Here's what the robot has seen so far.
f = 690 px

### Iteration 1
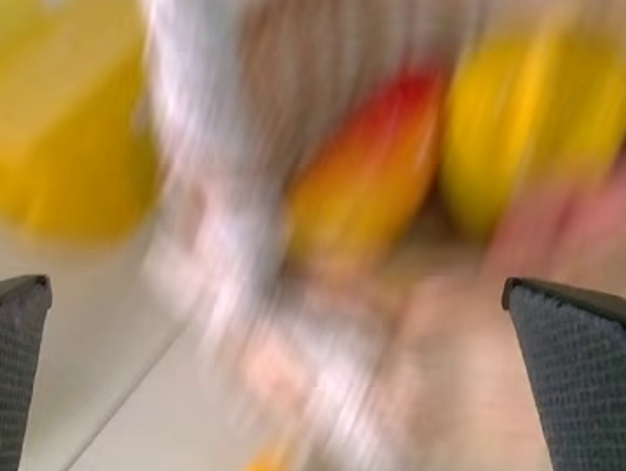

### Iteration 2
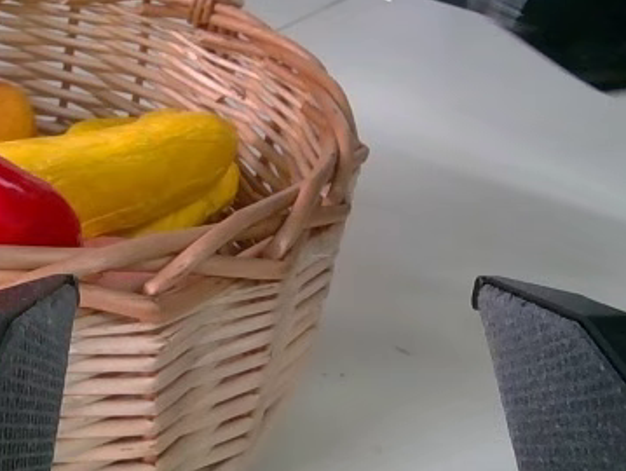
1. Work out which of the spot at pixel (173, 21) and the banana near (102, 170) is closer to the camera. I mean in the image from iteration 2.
the banana near (102, 170)
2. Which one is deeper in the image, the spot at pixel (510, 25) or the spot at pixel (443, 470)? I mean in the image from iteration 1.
the spot at pixel (510, 25)
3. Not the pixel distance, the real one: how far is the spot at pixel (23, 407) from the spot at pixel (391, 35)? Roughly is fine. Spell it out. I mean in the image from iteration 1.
two hundred sixty millimetres
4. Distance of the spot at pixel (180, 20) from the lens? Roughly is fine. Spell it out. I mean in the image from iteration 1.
one hundred thirty millimetres
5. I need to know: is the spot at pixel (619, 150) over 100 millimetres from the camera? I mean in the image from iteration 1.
yes
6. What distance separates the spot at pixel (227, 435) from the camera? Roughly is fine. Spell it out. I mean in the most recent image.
one hundred ninety-one millimetres
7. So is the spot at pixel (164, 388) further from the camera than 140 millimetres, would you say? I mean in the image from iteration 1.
yes
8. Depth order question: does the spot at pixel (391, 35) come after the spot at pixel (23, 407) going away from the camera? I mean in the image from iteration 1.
yes
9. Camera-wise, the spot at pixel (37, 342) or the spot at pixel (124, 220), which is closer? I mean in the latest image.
the spot at pixel (37, 342)
